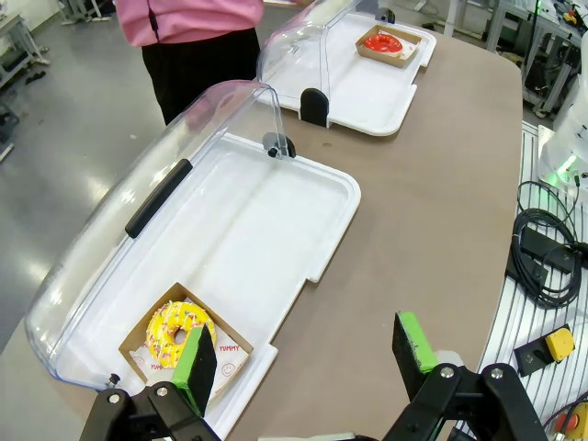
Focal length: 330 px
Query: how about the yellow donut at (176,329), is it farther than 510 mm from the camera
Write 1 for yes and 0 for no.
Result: 0
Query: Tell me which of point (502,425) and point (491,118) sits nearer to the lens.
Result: Point (502,425).
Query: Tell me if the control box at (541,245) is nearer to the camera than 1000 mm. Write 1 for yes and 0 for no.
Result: 1
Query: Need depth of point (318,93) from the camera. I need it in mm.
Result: 545 mm.
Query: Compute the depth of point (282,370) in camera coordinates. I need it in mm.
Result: 394 mm.
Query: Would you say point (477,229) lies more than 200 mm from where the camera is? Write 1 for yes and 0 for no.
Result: 1
